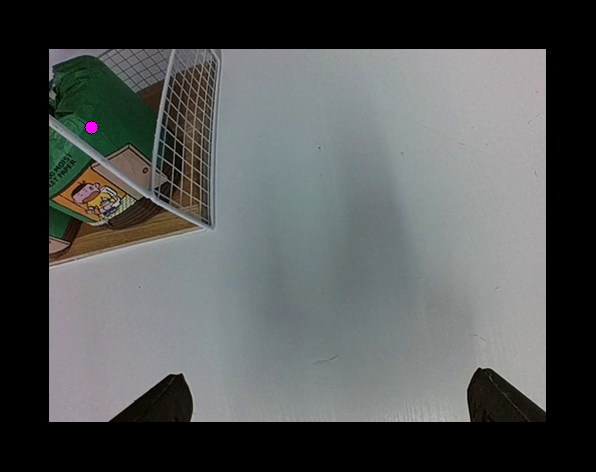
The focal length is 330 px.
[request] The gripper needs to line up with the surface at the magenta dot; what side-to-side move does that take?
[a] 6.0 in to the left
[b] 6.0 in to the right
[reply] [a]
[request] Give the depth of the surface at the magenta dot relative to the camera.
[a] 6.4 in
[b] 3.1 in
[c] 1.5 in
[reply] [a]
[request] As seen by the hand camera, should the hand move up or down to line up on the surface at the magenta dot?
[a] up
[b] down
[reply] [a]
